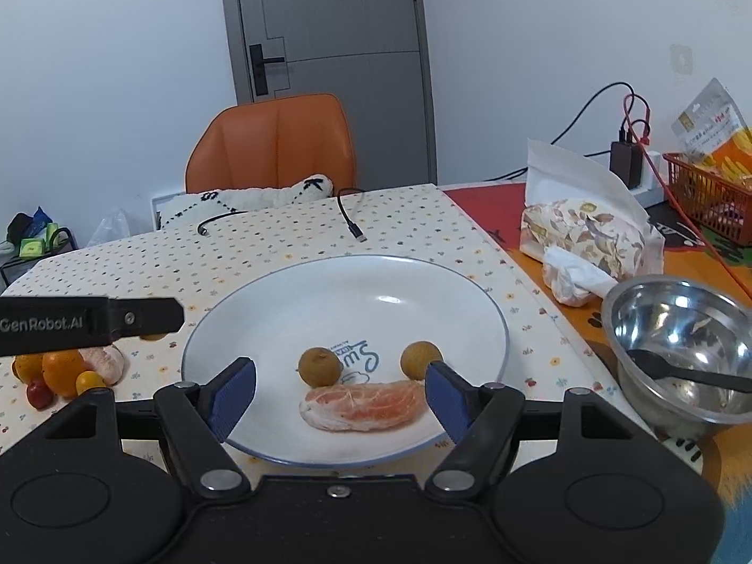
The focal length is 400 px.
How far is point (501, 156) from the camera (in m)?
1.247
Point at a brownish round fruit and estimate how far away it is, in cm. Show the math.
Pixel: (319, 367)
Edges: (305, 382), (333, 353)
Size in pixels = √((333 - 305)² + (382 - 353)²) = 40 px
True size ≈ 2.5 cm
Depth = focal length · true size / size in pixels = 400 · 2.5 / 40 = 25.0 cm
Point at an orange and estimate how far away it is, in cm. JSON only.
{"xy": [66, 365], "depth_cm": 24.9}
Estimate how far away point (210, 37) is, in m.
1.465
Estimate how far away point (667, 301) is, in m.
0.211
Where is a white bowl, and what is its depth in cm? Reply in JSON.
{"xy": [364, 307], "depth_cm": 31.4}
